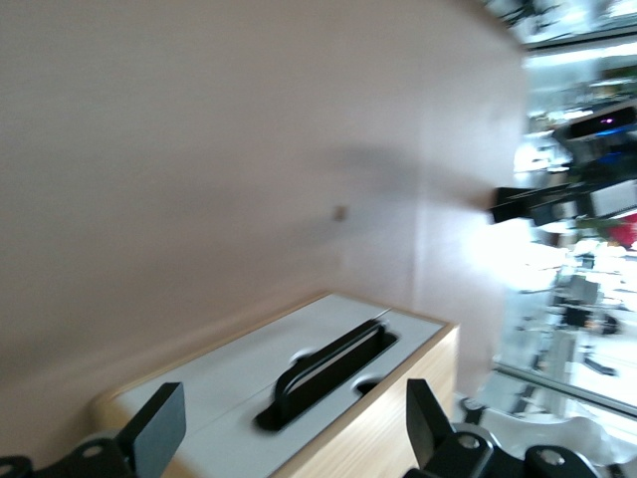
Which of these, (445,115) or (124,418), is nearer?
(124,418)

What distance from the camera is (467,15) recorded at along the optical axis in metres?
0.887

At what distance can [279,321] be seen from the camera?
1.682ft

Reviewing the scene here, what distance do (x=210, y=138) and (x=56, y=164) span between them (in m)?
0.150

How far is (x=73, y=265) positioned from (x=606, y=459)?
0.949m

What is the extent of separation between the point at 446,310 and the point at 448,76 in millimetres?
592

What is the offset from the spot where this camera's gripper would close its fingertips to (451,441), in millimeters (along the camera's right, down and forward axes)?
(46, -7, -58)

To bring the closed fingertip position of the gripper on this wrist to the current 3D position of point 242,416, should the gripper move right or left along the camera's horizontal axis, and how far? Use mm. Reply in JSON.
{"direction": "left", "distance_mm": 58}

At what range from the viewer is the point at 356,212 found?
0.651m

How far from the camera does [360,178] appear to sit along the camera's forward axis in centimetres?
64.5

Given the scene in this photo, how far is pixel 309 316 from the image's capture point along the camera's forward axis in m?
0.529

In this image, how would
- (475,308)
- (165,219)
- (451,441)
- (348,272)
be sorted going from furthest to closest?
(475,308) > (348,272) > (165,219) > (451,441)

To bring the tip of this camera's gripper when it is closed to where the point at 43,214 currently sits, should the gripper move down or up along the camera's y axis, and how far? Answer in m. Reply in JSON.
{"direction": "up", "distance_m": 0.085}

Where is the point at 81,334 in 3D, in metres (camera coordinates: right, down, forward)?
(-0.215, 0.081, 0.341)

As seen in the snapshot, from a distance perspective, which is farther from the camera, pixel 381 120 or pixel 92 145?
pixel 381 120

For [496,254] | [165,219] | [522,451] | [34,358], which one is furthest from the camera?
[496,254]

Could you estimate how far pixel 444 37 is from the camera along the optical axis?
0.811 metres

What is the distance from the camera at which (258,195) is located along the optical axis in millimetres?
479

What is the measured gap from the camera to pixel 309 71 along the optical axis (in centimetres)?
51.5

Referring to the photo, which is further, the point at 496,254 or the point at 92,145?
the point at 496,254

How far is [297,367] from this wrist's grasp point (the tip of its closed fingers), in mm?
185

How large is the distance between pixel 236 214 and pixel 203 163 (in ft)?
0.237

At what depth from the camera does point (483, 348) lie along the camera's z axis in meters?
1.421

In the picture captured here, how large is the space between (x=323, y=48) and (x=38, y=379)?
0.500 metres

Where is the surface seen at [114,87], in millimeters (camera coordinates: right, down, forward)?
(-181, -137, 334)

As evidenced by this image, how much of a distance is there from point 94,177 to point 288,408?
0.851 ft

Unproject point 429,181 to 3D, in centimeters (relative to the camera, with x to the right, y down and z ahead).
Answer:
(23.9, -13.7, 85.6)
